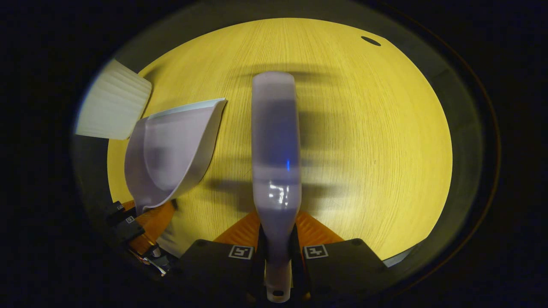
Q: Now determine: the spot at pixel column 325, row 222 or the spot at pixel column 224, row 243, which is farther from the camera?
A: The more distant is the spot at pixel column 325, row 222.
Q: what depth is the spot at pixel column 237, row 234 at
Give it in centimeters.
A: 9cm from the camera.
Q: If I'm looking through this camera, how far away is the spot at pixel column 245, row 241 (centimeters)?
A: About 8cm from the camera.
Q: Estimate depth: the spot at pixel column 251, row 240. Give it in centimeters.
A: 8cm or so.
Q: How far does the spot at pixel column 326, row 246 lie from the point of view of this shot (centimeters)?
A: 7cm or so.
